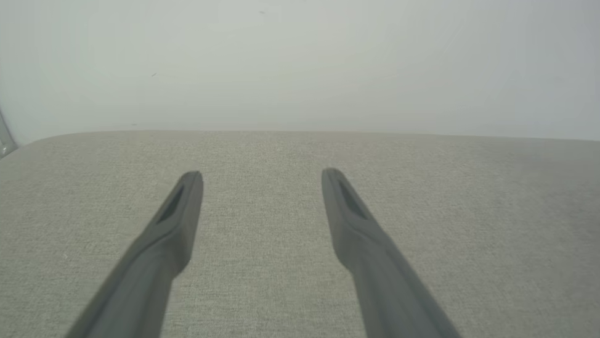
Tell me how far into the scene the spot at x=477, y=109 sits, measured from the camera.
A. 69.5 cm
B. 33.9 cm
A
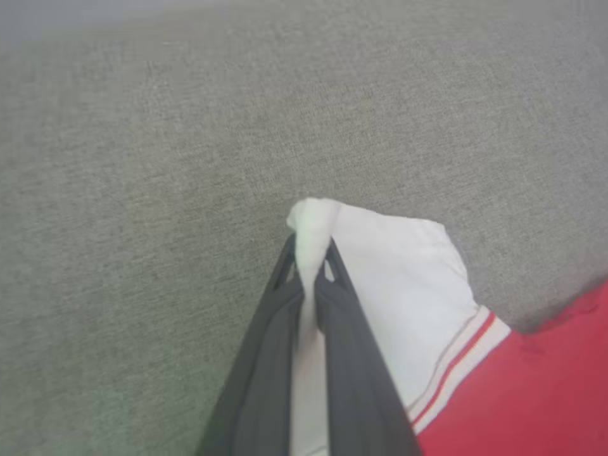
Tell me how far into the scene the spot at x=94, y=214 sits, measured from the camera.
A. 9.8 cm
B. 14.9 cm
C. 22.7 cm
B
